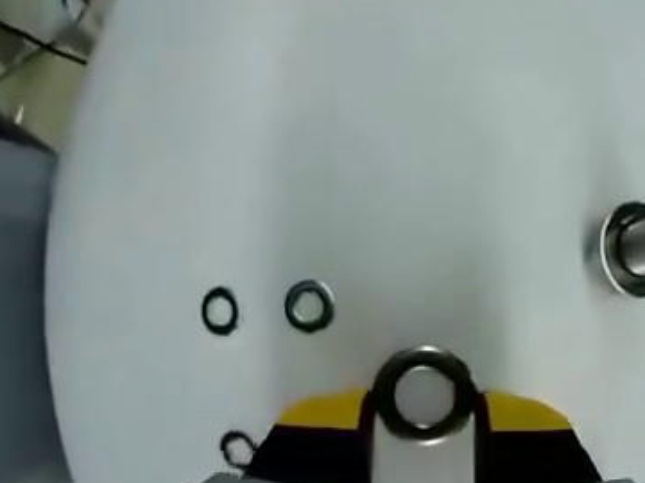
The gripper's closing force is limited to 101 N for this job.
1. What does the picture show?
A gripper with black and yellow fingers holds a dark metal ring above a white surface with other ring-shaped parts on it.
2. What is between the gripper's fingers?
A dark metal ring is between the gripper's fingers.
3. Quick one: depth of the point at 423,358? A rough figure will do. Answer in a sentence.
That's 12 centimetres.
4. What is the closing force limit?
The closing force limit is 101 N.
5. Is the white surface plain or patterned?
Plain
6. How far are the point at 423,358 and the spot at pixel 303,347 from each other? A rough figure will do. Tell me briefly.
Somewhere around 4 centimetres.
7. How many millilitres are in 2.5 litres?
There are 2,500 millilitres in 2.5 litres.
